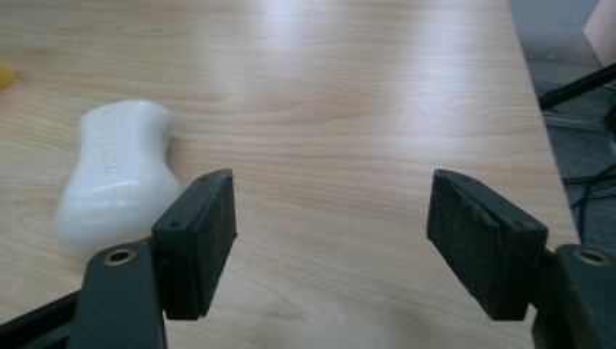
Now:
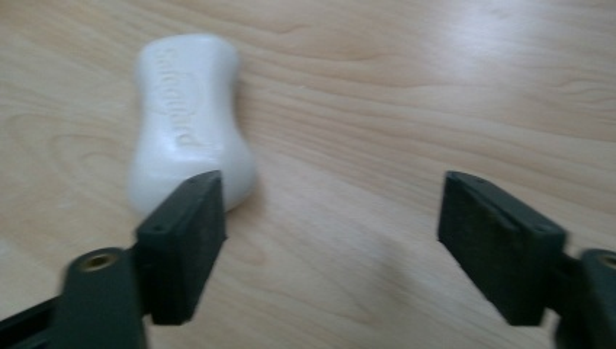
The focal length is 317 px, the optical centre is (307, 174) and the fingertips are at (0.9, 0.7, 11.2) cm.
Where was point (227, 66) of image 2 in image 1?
[157, 118]
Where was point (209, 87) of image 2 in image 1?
[139, 133]
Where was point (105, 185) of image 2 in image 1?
[40, 238]
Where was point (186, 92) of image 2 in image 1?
[118, 137]
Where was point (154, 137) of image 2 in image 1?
[85, 173]
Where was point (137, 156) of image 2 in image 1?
[66, 192]
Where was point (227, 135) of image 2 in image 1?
[153, 166]
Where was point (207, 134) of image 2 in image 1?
[133, 164]
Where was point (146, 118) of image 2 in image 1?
[79, 161]
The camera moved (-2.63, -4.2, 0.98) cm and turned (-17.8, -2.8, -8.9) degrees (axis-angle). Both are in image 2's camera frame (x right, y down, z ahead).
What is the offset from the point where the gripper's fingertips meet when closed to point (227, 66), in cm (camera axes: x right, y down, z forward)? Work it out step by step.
Match in image 1: (157, 118)
Lens distortion: small
Corrected for the turn = (157, 118) rotated by (17.8, 2.8, 8.9) degrees = (178, -15)
Shift in y = -15 - 66 = -81 px
Pixels from centre = -15 - 174 = -189 px
Depth = (focal length × move down - pixels from centre × move ahead) / shift = (317 × (-4.2) - (-189) × 0.98) / (-81) = (-1331.4 - (-185.22)) / (-81) = -1146.18 / (-81) = 14.2 cm
Right of the camera = (x - centre x) × depth / focal length = (227 - 307) × 14.2 / 317 = -3.6 cm
Down from the camera = (y - centre y) × depth / focal length = (66 - 174) × 14.2 / 317 = -4.8 cm
From the fingertips = (right, down, depth) - fingertips = (-3.6, -4.8, 14.2) - (0.9, 0.7, 11.2) = (-4.5, -5.5, 3.0) cm
Between the fingers? no
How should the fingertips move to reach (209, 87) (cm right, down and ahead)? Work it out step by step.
Match in image 1: (139, 133)
Lens distortion: small
Corrected for the turn = (139, 133) rotated by (17.8, 2.8, 8.9) degrees = (159, 0)
Shift in y = 0 - 87 = -87 px
Pixels from centre = 0 - 174 = -174 px
Depth = (focal length × move down - pixels from centre × move ahead) / shift = (317 × (-4.2) - (-174) × 0.98) / (-87) = (-1331.4 - (-170.52)) / (-87) = -1160.88 / (-87) = 13.3 cm
Right of the camera = (x - centre x) × depth / focal length = (209 - 307) × 13.3 / 317 = -4.1 cm
Down from the camera = (y - centre y) × depth / focal length = (87 - 174) × 13.3 / 317 = -3.7 cm
From the fingertips = (right, down, depth) - fingertips = (-4.1, -3.7, 13.3) - (0.9, 0.7, 11.2) = (-5.0, -4.4, 2.1) cm
Between the fingers? no
